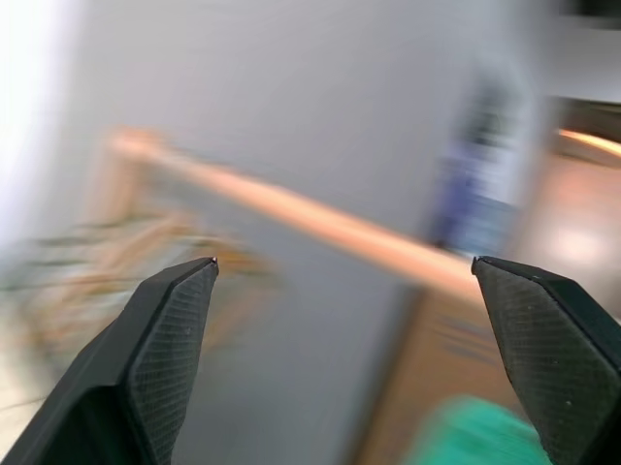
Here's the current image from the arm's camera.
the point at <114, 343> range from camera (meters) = 0.065
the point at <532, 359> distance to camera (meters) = 0.078
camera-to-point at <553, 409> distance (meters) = 0.072
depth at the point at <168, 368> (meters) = 0.071
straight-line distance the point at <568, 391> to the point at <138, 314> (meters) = 0.080
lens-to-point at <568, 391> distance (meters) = 0.068
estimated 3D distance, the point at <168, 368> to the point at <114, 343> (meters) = 0.011
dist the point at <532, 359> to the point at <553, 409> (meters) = 0.010
